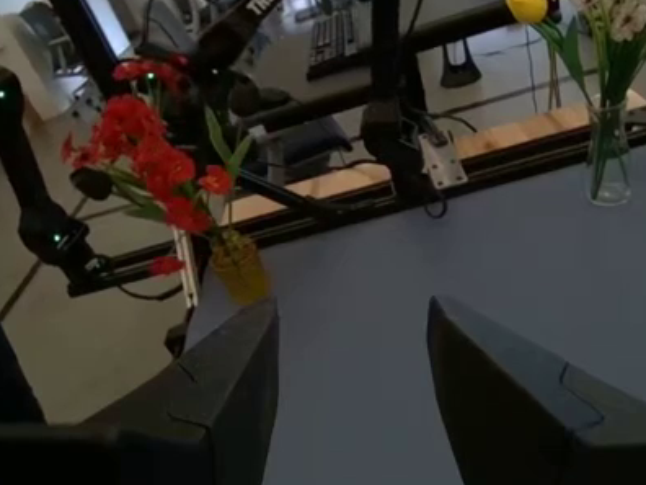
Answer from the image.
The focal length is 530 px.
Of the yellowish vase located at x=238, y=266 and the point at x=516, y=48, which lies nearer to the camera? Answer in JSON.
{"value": "yellowish vase located at x=238, y=266"}

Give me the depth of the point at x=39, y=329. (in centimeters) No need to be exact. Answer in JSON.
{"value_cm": 254}

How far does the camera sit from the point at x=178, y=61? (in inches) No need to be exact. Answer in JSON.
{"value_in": 28}

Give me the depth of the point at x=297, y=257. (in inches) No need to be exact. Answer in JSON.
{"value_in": 33}

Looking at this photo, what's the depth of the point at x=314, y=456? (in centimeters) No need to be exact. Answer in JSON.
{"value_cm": 55}

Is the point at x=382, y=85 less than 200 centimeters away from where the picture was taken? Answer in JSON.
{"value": true}

